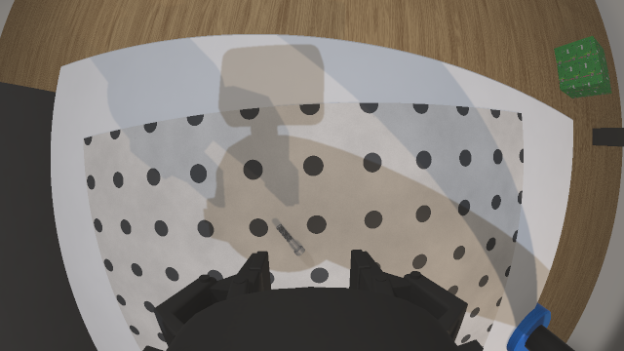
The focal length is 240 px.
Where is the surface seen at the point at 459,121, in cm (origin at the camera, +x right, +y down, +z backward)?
(12.2, -4.5, -16.7)

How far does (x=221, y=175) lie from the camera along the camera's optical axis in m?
0.164

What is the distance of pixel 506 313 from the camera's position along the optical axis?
19.6 centimetres

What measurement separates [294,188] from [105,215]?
185 millimetres

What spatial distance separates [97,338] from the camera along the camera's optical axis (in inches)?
7.02

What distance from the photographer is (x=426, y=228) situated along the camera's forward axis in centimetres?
17.5

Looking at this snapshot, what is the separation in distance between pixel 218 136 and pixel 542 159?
12.85 inches

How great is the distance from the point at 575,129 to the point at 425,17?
1728 millimetres

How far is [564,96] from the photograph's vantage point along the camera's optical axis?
106.5 cm

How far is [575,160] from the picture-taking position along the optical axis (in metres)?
1.127

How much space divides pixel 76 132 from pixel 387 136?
11.59 inches

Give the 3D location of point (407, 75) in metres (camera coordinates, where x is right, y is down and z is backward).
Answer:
(0.074, -0.077, -0.163)

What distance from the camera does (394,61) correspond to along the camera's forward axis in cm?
16.1

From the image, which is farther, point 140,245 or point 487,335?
point 487,335

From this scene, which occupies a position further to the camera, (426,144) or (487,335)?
(487,335)

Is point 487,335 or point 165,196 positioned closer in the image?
point 165,196

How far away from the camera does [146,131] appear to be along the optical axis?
0.157 m

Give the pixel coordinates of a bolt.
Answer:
(291, 241)
